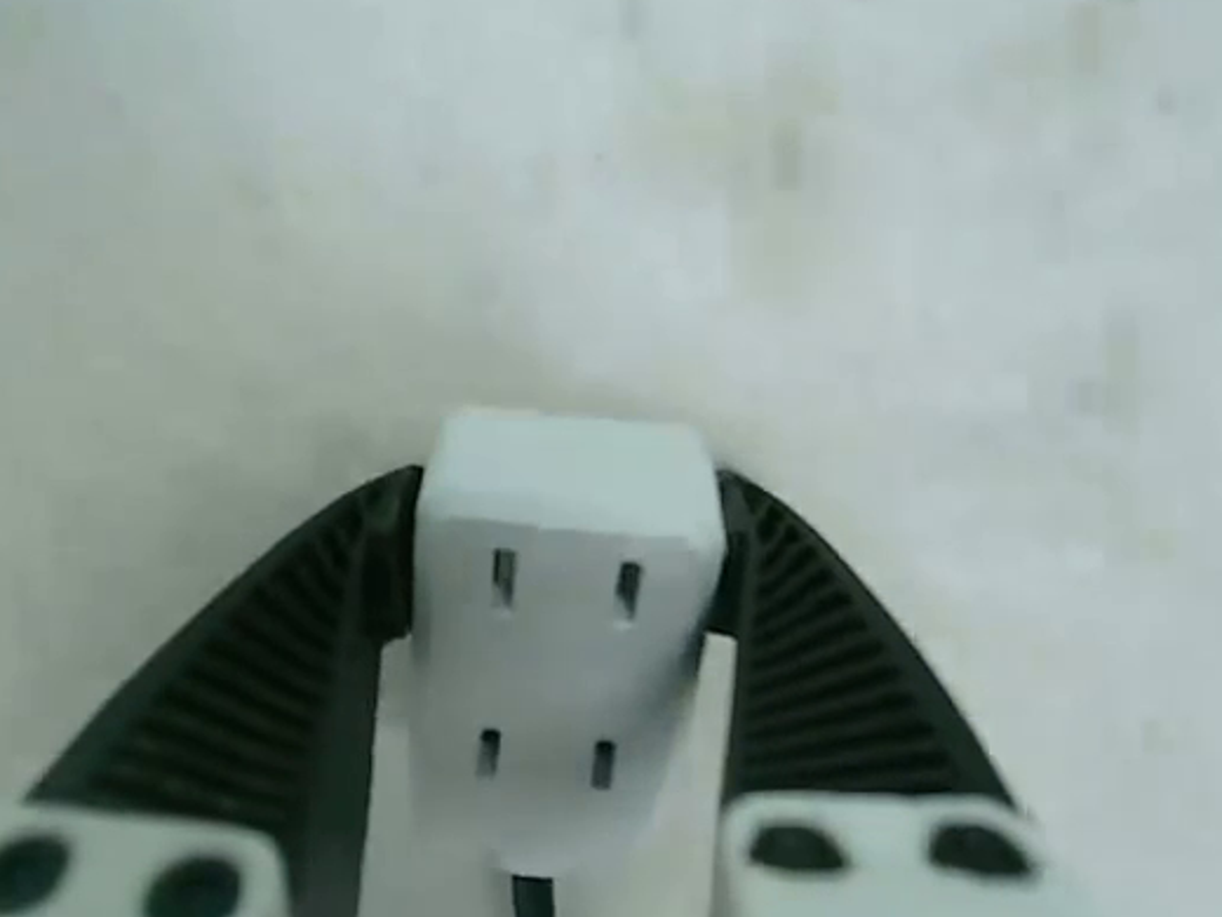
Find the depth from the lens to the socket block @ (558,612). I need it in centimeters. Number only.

12.0

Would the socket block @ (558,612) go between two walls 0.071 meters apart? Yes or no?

yes

